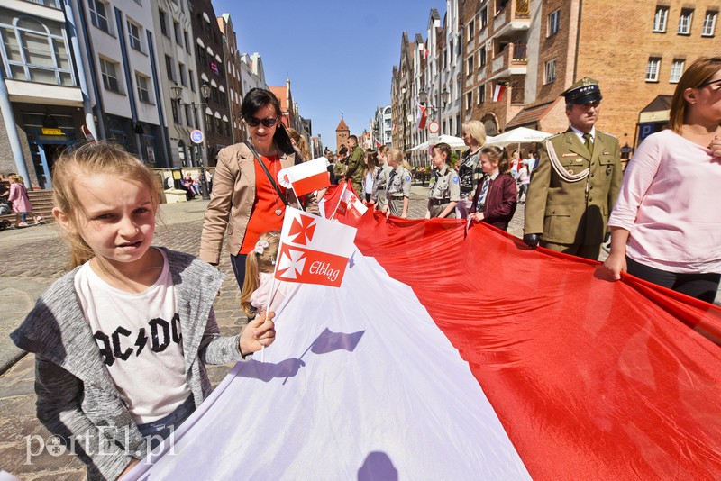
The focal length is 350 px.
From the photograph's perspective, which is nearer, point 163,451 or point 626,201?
point 163,451

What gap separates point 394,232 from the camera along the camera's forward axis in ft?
18.5

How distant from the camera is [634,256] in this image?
229 cm

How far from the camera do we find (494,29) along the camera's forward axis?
2425 centimetres

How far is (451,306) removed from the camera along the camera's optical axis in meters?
3.29

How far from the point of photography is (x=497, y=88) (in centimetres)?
2306

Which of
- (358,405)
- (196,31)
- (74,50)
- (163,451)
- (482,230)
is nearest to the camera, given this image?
(163,451)

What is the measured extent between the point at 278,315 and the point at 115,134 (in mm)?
22529

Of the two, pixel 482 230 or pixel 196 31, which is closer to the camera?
pixel 482 230

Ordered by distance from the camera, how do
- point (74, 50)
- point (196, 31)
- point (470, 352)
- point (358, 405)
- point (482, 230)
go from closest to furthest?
1. point (358, 405)
2. point (470, 352)
3. point (482, 230)
4. point (74, 50)
5. point (196, 31)

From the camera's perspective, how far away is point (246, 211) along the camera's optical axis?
263cm

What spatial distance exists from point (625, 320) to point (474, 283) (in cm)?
150

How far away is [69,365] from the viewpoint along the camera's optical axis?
115 cm

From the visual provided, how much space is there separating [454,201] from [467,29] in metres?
30.1

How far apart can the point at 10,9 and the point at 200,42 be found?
1814 centimetres

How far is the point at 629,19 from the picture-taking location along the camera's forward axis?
19391 millimetres

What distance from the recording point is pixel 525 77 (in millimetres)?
22844

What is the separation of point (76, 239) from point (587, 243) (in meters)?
3.48

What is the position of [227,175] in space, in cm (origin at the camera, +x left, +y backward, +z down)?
(99, -260, -49)

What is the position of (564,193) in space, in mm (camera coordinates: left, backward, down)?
(-1742, -2965, -404)

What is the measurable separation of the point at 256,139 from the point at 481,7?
30.5 metres

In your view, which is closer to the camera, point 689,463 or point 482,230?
point 689,463

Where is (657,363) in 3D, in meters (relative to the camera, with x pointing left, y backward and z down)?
(-1.60, -1.88, 0.66)
